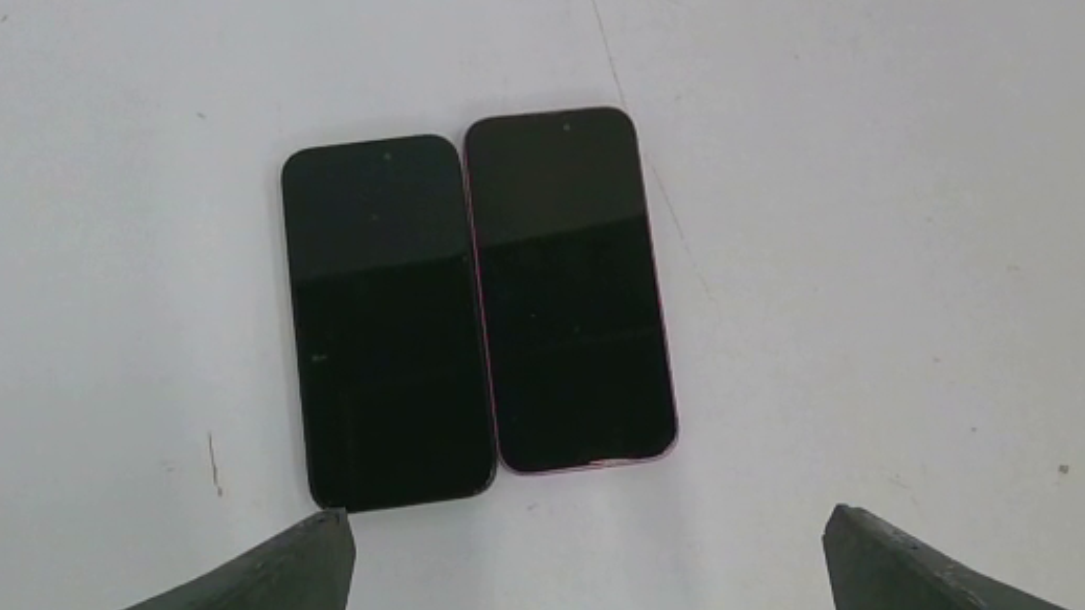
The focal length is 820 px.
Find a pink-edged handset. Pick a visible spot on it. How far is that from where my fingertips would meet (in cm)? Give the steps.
Where the fingertips would meet: pixel (587, 521), depth ≈ 14.9 cm
Pink-edged handset: pixel (572, 292), depth ≈ 33.6 cm
Forward = object depth - fingertip depth = 33.6 - 14.9 = 18.7 cm
Right of the fingertips ≈ -0.8 cm
Down from the fingertips ≈ -7.2 cm
Straight-line distance = sqrt(forward^2 + right^2 + down^2) = sqrt(18.7^2 + (-0.8)^2 + (-7.2)^2) = 20.1 cm
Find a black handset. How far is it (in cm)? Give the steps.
Position in the image: (386, 321)
Opposite edges: (364, 144), (406, 504)
Apparent span = sqrt((406 - 364)^2 + (504 - 144)^2) = 362 px
Real span ≈ 15.2 cm
Depth = focal length * real span / apparent span = 820 * 15.2 / 362 = 34.4 cm
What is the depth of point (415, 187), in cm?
33.9
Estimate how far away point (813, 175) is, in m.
0.356
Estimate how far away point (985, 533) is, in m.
0.330
